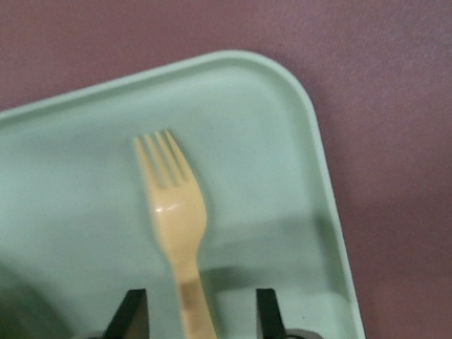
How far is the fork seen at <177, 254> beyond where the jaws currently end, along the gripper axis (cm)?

Close to 0.8 cm.

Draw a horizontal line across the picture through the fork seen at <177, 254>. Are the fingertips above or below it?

In the picture, the fingertips are below the fork seen at <177, 254>.

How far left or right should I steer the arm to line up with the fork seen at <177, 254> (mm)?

Something like 10 mm left.

